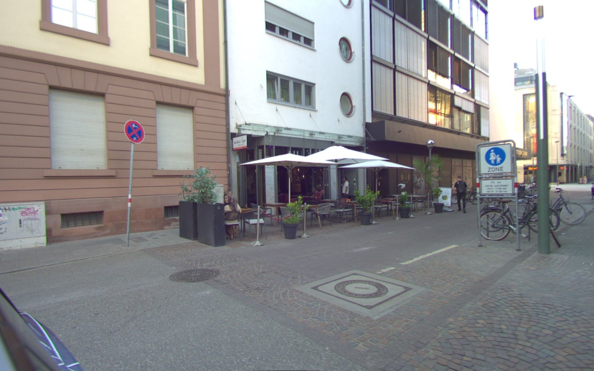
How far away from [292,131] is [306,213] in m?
6.07

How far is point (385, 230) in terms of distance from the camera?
942 centimetres

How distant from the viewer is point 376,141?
678 inches

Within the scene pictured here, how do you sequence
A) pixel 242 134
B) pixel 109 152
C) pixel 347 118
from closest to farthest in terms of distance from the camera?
pixel 109 152, pixel 242 134, pixel 347 118

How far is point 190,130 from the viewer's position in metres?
10.9

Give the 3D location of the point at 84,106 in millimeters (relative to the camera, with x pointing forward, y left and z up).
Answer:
(8829, 5947, 2174)

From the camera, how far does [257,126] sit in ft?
41.2

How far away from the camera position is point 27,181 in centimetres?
786

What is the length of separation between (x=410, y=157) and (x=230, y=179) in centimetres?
1344

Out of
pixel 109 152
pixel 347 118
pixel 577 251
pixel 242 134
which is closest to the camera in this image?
pixel 577 251

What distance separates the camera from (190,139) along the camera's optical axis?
1090 cm

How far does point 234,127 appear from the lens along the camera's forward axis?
1183 centimetres

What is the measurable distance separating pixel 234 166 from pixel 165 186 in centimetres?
269

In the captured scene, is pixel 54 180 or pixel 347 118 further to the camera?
pixel 347 118

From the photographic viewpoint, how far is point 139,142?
8.04 meters

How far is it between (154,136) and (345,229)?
6773 mm

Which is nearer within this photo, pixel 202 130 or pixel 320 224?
pixel 320 224

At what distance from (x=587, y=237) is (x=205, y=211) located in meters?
8.88

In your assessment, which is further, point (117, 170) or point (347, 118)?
point (347, 118)

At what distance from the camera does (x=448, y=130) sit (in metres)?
24.6

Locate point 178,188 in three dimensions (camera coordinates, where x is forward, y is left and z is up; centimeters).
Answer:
(1035, 384, -14)

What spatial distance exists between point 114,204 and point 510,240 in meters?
10.2

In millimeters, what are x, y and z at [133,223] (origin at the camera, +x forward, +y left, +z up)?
(9385, 4822, -1163)
